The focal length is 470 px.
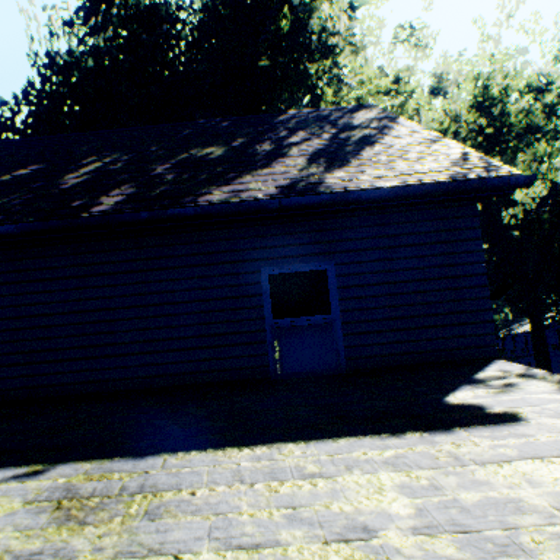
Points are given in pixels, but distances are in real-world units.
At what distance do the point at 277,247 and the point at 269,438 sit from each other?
11.5 feet

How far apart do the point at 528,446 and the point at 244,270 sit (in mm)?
4260

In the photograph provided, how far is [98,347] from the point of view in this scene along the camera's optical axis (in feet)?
20.4

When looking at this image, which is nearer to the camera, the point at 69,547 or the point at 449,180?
the point at 69,547

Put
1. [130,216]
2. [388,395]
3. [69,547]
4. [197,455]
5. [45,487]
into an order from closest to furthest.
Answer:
[69,547] → [45,487] → [197,455] → [388,395] → [130,216]

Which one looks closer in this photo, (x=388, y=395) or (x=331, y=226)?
(x=388, y=395)

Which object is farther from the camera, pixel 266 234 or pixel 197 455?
pixel 266 234

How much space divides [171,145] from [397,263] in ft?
19.4

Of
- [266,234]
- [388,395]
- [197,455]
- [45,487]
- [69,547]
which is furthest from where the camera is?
[266,234]

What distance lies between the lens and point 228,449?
348 centimetres

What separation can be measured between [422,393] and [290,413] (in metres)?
1.46

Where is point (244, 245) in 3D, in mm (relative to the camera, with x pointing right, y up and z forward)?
(-529, 452, 6718)

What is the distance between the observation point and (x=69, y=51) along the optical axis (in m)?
14.7

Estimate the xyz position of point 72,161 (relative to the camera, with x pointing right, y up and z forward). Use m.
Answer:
(-4.25, 2.37, 9.55)

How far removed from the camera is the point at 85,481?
9.73ft

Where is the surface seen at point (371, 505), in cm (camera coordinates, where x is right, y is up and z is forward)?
(49, -122, 244)

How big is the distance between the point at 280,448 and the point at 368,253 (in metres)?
3.94

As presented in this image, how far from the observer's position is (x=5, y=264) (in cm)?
640

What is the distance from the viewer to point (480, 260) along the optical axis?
692 centimetres

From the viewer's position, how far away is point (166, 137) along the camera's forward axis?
1111 centimetres

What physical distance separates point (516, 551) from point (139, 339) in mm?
5281

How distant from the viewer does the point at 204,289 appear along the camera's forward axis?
21.4ft

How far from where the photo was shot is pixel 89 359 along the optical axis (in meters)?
6.18
